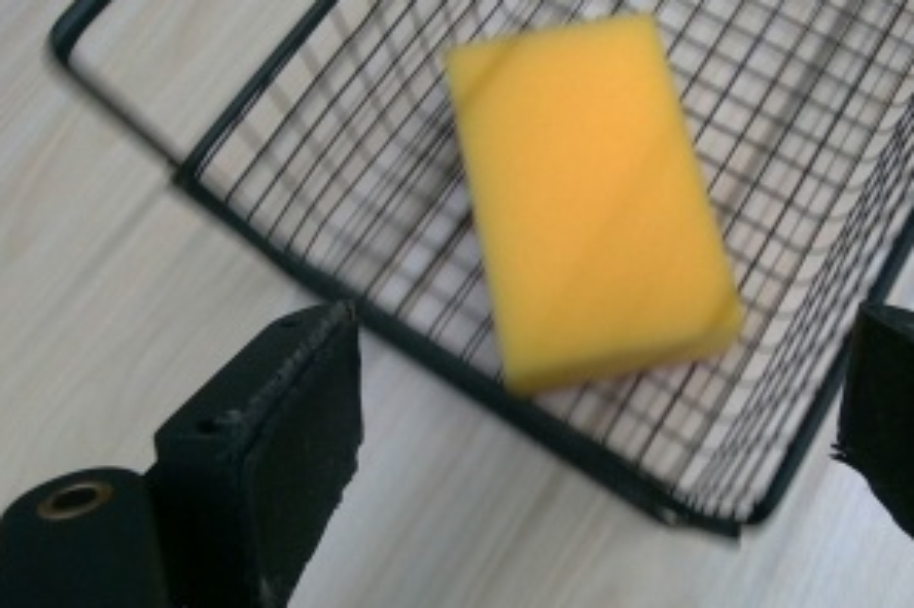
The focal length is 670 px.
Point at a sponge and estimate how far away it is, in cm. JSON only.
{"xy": [594, 205], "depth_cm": 19.1}
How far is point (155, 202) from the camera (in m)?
0.234
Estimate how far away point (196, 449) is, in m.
0.063
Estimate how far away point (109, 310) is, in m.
0.224
